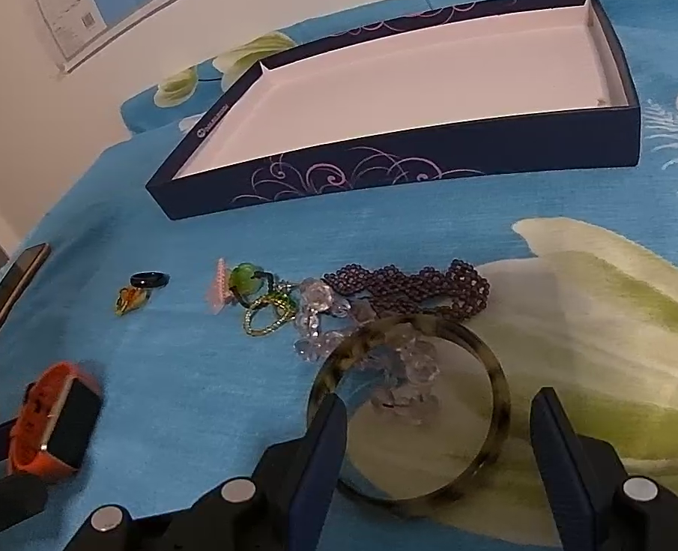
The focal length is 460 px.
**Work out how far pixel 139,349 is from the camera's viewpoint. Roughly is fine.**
around 0.23 m

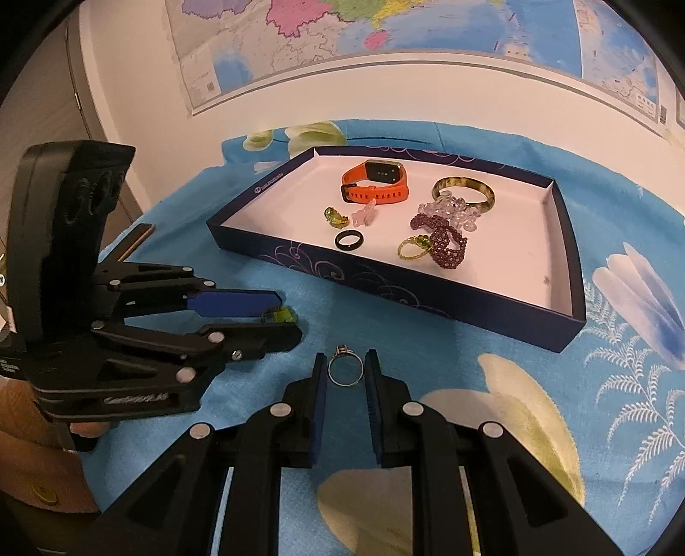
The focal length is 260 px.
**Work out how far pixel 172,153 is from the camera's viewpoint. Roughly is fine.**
around 0.63 m

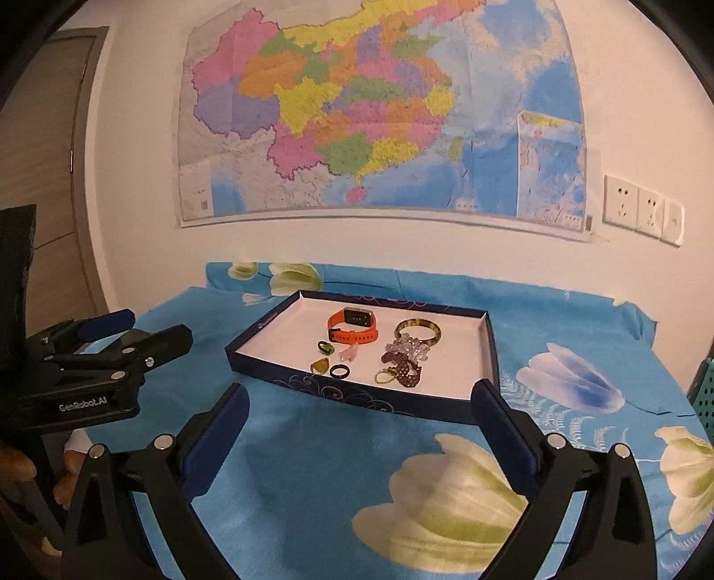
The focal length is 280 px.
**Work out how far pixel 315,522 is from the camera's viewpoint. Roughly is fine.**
around 0.15 m

